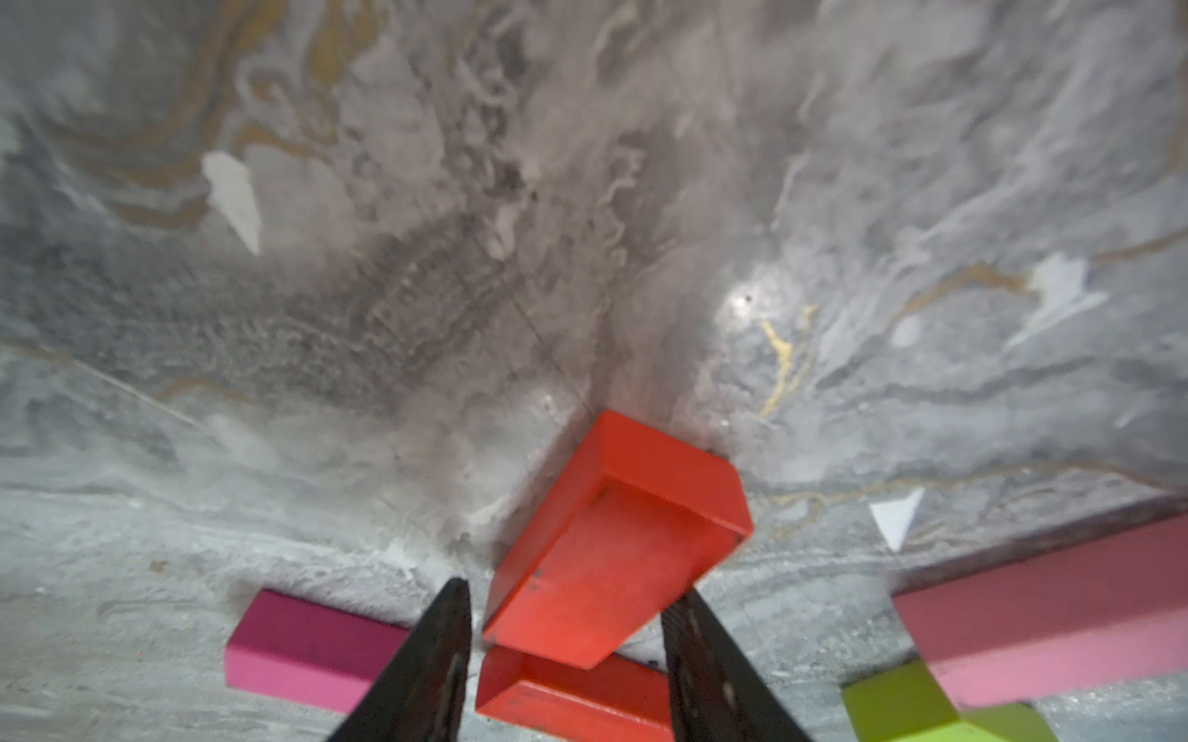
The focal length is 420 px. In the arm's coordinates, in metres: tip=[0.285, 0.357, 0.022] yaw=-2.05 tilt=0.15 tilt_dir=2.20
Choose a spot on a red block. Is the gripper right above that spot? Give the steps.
Red block: at (641, 516)
Spot straight below the gripper: (573, 603)
Offset right in the image ≈ 0.012 m
Offset up in the image ≈ 0.036 m
Image right, in the arm's axes = (cos(yaw), sin(yaw)) = (cos(-2.05), sin(-2.05)) = (-0.461, -0.887)
Image up, in the arm's axes = (-sin(yaw), cos(yaw)) = (0.887, -0.461)
Move = offset right · image right + offset up · image up = 0.012 · (-0.461, -0.887) + 0.036 · (0.887, -0.461) = (0.026, -0.027) m
Target = tip + move = (0.285, 0.357) + (0.026, -0.027) = (0.311, 0.330) m
Distance to move = √(0.026² + (-0.027)²) = 0.037 m
Lined up (within 0.02 m)? 0.037 ≥ 0.02, so no
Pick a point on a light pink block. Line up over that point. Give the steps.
Light pink block: at (307, 653)
Spot straight below the gripper: (573, 603)
Offset right in the image ≈ -0.071 m
Offset up in the image ≈ -0.028 m
Image right, in the arm's axes = (cos(yaw), sin(yaw)) = (cos(-2.05), sin(-2.05)) = (-0.461, -0.887)
Image up, in the arm's axes = (-sin(yaw), cos(yaw)) = (0.887, -0.461)
Move = offset right · image right + offset up · image up = -0.071 · (-0.461, -0.887) + (-0.028) · (0.887, -0.461) = (0.008, 0.076) m
Target = tip + move = (0.285, 0.357) + (0.008, 0.076) = (0.293, 0.433) m
Distance to move = √(0.008² + 0.076²) = 0.076 m
Lined up before moving (within 0.02 m)? 0.076 ≥ 0.02, so no
